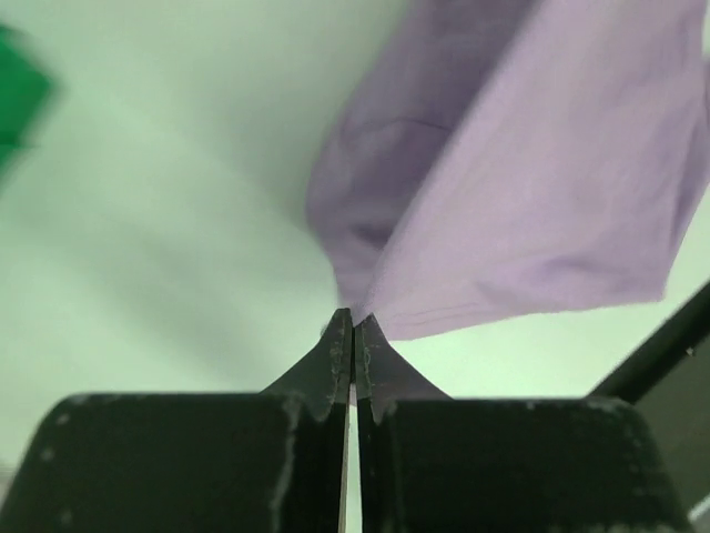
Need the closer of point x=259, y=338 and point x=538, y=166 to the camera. Point x=538, y=166 is closer to the camera.
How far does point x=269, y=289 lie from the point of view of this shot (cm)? Close to 35.4 cm.
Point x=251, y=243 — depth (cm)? The depth is 34.6 cm.
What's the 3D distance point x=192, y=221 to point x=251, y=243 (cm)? That's roughly 4.9 cm.
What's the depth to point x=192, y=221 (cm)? It's about 34.3 cm away.
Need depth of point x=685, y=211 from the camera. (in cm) About 32.6 cm from the camera.
